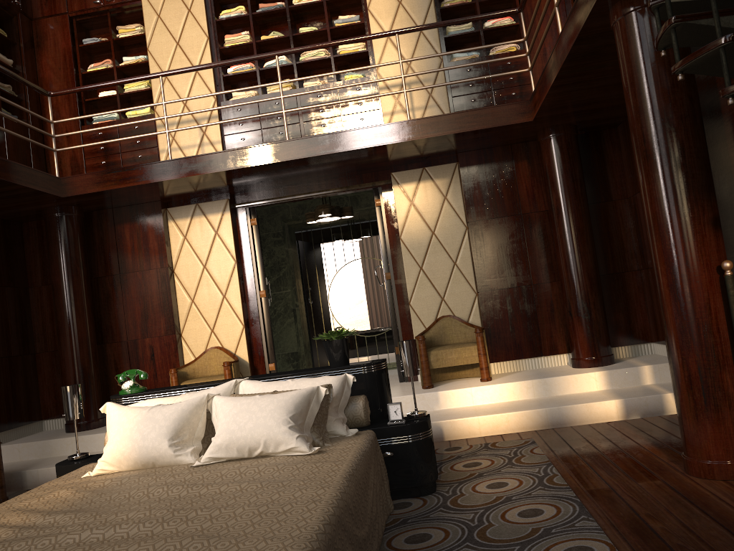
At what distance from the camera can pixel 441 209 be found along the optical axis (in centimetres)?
561

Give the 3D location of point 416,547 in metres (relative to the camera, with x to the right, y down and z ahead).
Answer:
(0.19, 1.04, 2.45)

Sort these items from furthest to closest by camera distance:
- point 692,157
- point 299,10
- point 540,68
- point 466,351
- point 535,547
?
point 299,10 → point 540,68 → point 466,351 → point 692,157 → point 535,547

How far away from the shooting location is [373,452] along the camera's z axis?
2.79 m

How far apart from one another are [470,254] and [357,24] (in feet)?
7.86

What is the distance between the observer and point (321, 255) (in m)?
7.64

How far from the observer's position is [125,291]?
5759mm

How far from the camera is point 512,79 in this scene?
18.5 feet

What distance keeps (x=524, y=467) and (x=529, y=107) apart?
2.75m

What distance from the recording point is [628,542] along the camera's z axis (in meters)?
2.24

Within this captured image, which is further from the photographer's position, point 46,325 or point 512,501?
point 46,325

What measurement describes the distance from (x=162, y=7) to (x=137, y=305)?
280cm

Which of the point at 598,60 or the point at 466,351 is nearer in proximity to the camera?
the point at 598,60

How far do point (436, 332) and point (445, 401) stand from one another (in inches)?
29.8

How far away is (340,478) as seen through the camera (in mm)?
2168

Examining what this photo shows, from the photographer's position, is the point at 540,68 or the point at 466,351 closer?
the point at 466,351

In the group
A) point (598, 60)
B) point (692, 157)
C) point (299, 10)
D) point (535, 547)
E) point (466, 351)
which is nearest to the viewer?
point (535, 547)

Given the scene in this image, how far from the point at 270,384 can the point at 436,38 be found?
380 centimetres

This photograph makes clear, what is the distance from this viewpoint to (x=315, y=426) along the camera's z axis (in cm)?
280

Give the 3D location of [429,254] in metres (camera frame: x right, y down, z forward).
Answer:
(0.55, -0.19, 5.59)

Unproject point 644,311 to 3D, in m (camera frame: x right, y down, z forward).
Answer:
(2.31, 0.30, 5.29)

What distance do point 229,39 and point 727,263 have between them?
4.90 meters

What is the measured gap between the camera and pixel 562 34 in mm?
3626
